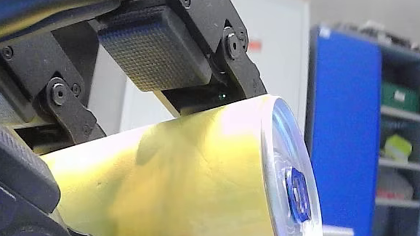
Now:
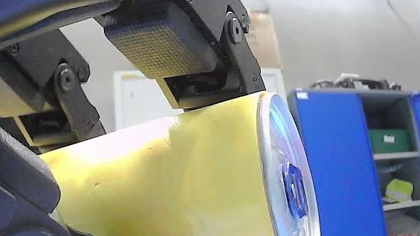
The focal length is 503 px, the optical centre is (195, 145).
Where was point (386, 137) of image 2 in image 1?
[397, 93]
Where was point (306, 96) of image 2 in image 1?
[328, 36]
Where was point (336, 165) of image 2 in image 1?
[343, 107]
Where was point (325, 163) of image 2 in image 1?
[332, 102]
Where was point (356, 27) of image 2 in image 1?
out of view
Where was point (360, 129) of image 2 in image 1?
[374, 79]
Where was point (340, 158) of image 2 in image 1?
[348, 101]
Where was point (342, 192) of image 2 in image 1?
[342, 135]
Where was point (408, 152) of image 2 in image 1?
[415, 113]
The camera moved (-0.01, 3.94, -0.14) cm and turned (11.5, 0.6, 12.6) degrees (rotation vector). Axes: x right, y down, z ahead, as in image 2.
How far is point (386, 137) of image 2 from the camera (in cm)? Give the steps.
In image 1: (397, 93)
Lens distortion: too large to triangulate
Estimated depth ≈ 295.6 cm
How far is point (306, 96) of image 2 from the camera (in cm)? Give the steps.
In image 1: (328, 36)
Lens distortion: too large to triangulate
Estimated depth ≈ 274.1 cm
